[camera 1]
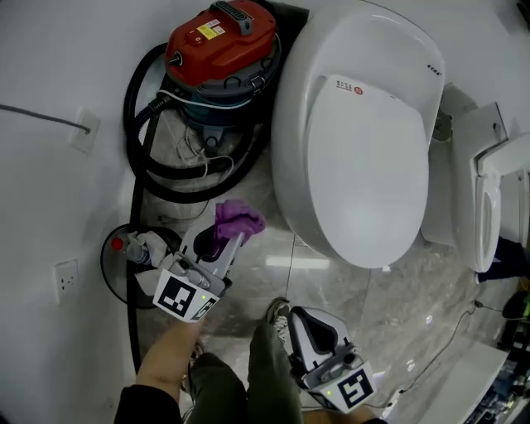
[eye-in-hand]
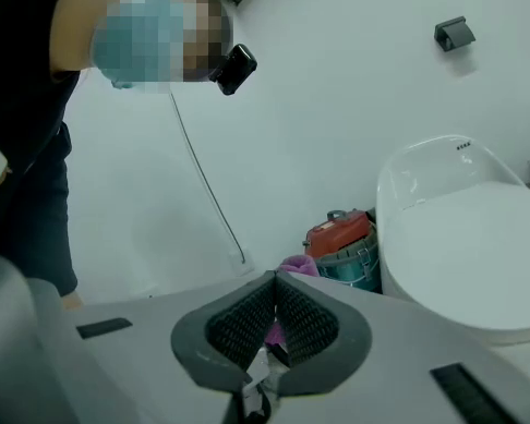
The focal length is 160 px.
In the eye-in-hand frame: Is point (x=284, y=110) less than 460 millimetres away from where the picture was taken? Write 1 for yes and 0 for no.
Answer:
0
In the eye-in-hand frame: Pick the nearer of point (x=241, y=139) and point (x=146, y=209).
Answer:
point (x=146, y=209)
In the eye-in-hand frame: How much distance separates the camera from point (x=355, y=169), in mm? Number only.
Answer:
806
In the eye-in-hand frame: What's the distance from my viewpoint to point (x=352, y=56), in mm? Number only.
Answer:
602
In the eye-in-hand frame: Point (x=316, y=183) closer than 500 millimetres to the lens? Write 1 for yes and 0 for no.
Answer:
0
